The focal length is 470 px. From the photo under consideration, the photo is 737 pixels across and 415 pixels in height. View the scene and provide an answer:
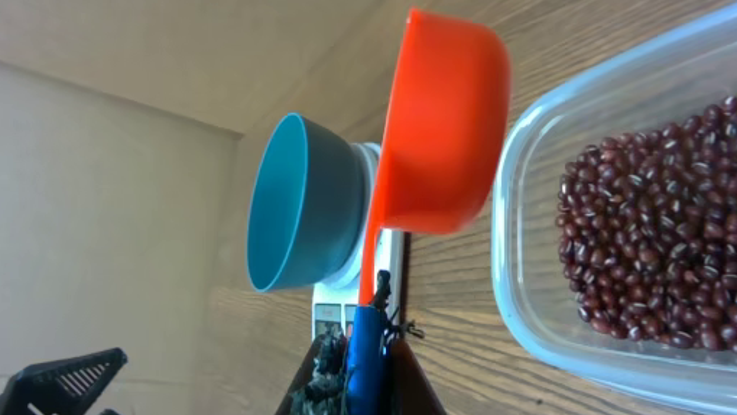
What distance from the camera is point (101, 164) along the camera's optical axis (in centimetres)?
105.2

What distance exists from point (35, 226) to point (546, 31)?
1073mm

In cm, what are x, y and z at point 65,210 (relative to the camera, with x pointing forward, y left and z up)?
(101.5, 65.1, -0.6)

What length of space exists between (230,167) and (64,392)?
2.712 feet

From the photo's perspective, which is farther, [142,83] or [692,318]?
[142,83]

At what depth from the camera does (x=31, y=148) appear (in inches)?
38.99

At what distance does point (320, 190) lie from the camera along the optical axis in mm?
373

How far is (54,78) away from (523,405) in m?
1.09

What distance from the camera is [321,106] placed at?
0.69m

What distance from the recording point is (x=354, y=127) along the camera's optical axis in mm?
565

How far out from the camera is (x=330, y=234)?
38.6 centimetres

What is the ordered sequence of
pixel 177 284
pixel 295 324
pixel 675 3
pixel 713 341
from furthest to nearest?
pixel 177 284 → pixel 295 324 → pixel 675 3 → pixel 713 341

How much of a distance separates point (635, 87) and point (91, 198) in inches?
44.12

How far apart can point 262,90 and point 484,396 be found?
2.462 ft

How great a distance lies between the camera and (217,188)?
3.871ft

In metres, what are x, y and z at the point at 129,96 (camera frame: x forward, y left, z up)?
(1.015, 0.519, 0.242)

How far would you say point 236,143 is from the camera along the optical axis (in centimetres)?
120.5

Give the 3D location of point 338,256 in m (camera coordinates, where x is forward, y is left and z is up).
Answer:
(0.406, 0.025, -0.042)

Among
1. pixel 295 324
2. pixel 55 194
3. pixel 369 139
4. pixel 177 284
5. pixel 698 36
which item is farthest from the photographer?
pixel 177 284

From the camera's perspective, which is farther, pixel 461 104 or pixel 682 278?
pixel 682 278

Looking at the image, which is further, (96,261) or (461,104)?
(96,261)

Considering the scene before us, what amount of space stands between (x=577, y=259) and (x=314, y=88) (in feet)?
1.97

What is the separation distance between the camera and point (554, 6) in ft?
1.01
